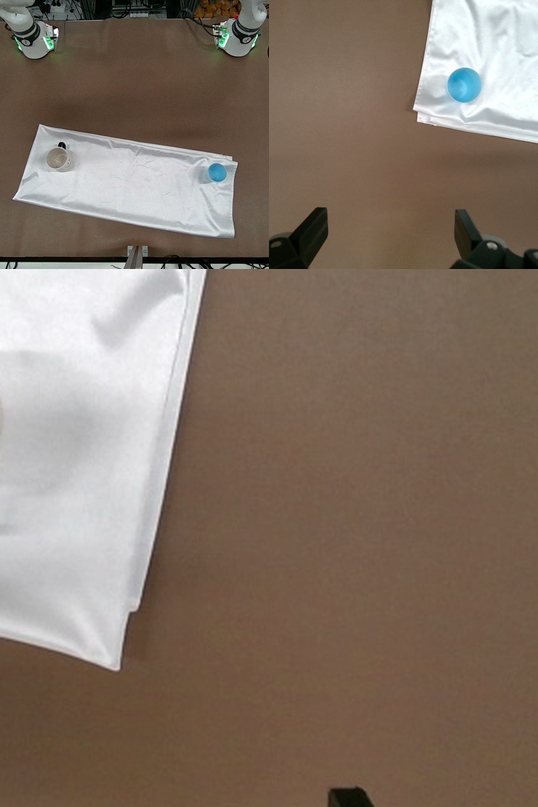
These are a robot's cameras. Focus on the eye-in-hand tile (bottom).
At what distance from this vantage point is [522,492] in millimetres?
502

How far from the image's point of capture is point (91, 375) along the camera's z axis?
454 millimetres

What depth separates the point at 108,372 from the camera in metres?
0.454

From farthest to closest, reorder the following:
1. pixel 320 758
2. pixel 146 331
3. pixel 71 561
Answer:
1. pixel 320 758
2. pixel 71 561
3. pixel 146 331

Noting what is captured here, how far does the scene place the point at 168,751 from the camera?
53.4 cm

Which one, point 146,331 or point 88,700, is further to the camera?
point 88,700

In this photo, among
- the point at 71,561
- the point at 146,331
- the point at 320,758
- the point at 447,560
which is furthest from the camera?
the point at 320,758

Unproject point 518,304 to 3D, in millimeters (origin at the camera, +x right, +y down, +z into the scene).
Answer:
(155, -147, 470)

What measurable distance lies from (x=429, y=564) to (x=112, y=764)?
0.280 meters

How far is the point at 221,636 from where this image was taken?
20.18 inches

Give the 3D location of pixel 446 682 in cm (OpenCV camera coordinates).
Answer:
(12.6, 10.5, 53.5)

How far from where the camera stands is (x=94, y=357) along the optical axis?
45.2 cm

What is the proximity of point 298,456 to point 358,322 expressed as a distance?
0.304ft

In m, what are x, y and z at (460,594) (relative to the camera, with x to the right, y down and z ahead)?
(0.132, 0.040, 0.518)

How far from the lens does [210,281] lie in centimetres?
45.0

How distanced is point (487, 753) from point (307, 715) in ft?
0.455

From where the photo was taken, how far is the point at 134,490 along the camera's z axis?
0.472 metres

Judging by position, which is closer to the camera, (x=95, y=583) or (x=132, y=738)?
(x=95, y=583)

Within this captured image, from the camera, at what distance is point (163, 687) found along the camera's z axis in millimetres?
520

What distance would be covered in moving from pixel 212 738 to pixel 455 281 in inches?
14.12

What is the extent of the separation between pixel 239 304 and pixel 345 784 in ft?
1.182

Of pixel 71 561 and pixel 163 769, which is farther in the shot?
pixel 163 769

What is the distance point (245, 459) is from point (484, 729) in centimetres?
27.0
